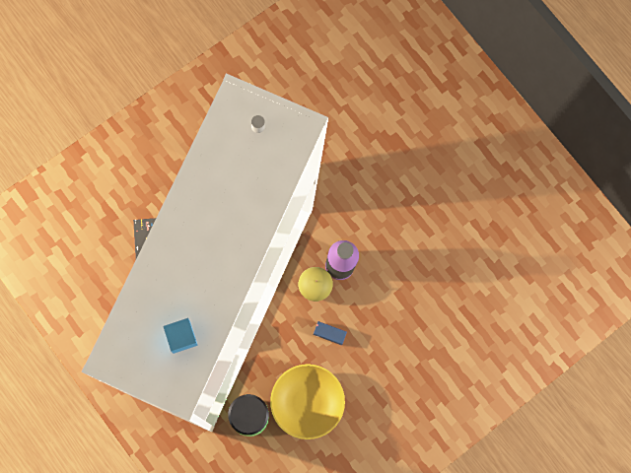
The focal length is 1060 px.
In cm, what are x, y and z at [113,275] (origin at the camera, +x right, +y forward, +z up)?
(-39.7, 208.3, -7.7)

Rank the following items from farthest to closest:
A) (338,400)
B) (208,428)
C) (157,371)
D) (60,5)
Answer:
(60,5) → (338,400) → (208,428) → (157,371)

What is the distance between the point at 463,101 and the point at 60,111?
1.287 metres

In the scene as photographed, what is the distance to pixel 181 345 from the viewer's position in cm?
144.0

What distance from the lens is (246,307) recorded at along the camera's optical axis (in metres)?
1.781

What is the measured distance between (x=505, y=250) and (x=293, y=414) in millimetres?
536

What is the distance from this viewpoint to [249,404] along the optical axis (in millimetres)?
1934

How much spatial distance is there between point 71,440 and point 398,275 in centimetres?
114.9

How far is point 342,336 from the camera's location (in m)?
2.055

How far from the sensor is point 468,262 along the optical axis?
2120mm

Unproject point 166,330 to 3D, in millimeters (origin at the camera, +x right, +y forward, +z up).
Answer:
(-204, 1444, -128)

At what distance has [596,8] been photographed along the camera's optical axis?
3106 millimetres

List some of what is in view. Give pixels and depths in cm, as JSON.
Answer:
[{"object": "can", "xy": [248, 415], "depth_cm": 193.0}, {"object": "bottle", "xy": [341, 259], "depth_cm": 197.1}]

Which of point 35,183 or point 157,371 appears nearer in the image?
point 157,371

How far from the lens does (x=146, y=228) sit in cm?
207.8

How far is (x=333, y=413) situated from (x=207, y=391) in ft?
1.189

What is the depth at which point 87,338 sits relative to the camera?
2056mm

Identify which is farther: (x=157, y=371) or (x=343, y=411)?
(x=343, y=411)
